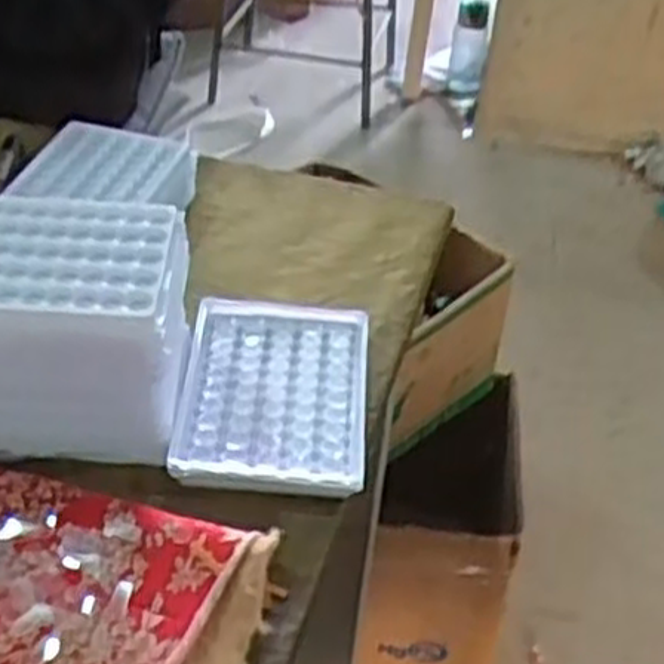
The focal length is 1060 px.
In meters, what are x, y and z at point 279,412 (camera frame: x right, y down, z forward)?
(-0.026, 0.040, 0.528)

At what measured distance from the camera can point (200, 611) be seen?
1.394ft

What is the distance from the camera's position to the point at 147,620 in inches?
16.84

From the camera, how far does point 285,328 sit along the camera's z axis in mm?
579

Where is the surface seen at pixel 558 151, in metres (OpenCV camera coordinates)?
(0.448, -0.356, 2.167)

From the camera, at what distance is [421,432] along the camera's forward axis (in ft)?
3.515

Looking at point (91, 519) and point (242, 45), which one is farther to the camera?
point (242, 45)

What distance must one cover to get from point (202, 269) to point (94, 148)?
0.365 ft

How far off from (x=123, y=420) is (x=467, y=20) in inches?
74.00

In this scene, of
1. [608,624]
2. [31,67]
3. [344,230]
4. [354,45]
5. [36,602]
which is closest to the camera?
[36,602]

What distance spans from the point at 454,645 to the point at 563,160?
1.325 meters

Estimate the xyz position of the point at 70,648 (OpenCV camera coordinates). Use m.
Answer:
(-0.105, 0.127, 0.414)

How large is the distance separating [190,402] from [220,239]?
0.166 meters

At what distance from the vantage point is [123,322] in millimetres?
444

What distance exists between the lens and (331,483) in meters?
0.497

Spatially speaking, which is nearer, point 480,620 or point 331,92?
point 480,620

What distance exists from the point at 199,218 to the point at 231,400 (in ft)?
0.621

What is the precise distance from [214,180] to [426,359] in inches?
13.52

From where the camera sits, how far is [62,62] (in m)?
1.013

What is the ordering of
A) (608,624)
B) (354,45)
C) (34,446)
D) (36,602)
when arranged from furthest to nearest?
(354,45) > (608,624) > (34,446) > (36,602)

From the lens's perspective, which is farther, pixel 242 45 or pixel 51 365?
pixel 242 45

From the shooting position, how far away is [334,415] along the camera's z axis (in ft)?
1.737

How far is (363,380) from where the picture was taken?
21.88 inches
